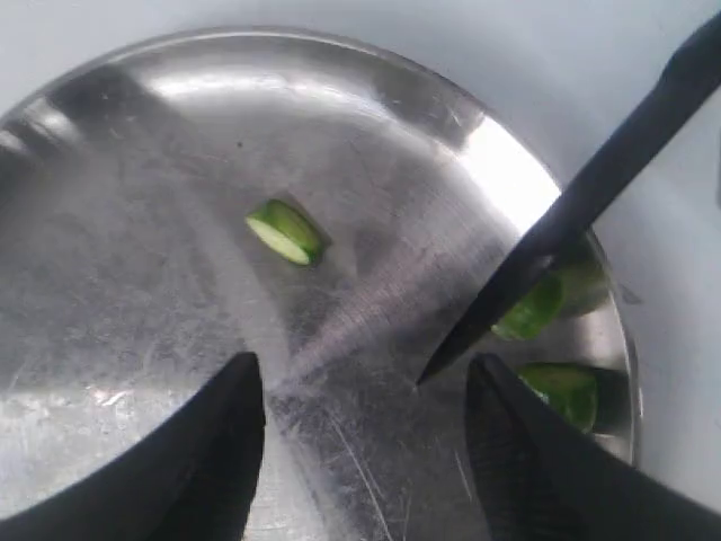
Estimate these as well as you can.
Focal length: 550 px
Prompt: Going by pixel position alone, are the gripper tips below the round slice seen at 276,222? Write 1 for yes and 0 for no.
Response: 1.

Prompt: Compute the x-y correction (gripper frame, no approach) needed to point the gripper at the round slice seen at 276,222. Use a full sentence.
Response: The planar move that aligns the end effector with the round slice seen at 276,222 is 2.9 cm left and 1.5 cm up.

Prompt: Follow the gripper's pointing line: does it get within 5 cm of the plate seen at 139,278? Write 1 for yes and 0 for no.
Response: 0

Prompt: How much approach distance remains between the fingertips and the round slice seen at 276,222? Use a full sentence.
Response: Counting only the direction the gripper points, the round slice seen at 276,222 is ahead of the jaw tips by 7.2 cm.

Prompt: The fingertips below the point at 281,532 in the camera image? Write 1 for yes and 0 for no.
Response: 0.

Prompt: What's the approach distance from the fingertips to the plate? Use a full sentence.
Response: Looking down the gripper's axis, the fingertips are behind the plate by 8.0 cm.

